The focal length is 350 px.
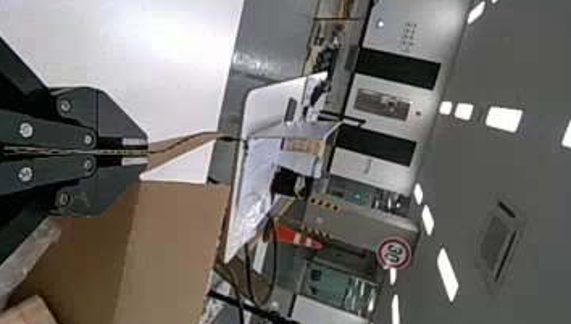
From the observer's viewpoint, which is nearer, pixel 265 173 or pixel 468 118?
pixel 265 173

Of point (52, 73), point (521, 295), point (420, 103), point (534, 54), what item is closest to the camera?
point (52, 73)

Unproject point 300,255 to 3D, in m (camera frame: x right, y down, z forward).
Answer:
(0.491, 2.976, 11.203)

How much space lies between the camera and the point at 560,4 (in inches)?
157.39

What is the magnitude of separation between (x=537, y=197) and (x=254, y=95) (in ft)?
11.238

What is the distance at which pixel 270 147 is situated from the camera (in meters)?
1.313

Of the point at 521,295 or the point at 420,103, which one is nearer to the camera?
the point at 521,295

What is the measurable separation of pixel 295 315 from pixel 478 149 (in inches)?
321.82

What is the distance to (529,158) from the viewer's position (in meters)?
3.698

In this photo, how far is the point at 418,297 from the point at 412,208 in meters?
3.852

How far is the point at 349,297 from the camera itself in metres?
11.925

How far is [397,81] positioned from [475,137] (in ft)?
15.549

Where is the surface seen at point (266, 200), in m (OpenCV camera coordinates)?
(-0.076, 0.158, 1.443)

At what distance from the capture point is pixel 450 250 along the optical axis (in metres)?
5.422

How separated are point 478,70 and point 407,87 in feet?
10.665

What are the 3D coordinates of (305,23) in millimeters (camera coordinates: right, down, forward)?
(230, -1583, 3921)

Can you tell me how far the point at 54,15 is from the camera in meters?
0.274

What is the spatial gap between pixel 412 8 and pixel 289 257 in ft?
25.764

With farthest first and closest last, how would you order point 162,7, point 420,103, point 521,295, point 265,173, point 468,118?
1. point 420,103
2. point 468,118
3. point 521,295
4. point 265,173
5. point 162,7

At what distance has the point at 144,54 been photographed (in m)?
0.381

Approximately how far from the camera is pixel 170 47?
0.417 metres

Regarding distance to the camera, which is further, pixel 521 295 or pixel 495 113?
pixel 495 113

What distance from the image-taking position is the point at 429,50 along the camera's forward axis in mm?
9732
